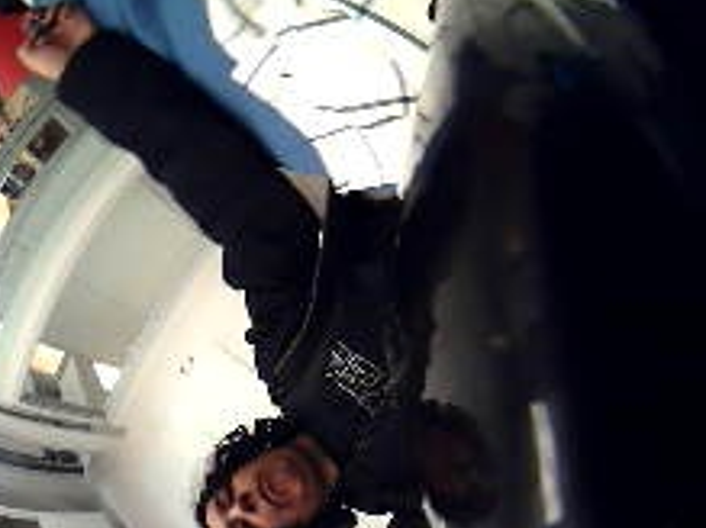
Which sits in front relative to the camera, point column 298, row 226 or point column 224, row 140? Pretty sure it's point column 224, row 140.
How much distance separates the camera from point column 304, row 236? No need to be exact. Estimated at 32 cm.
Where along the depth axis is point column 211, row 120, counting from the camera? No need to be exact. 21 cm.
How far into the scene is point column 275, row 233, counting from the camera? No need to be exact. Roughly 29 cm.
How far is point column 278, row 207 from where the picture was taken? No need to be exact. That's 29 cm.
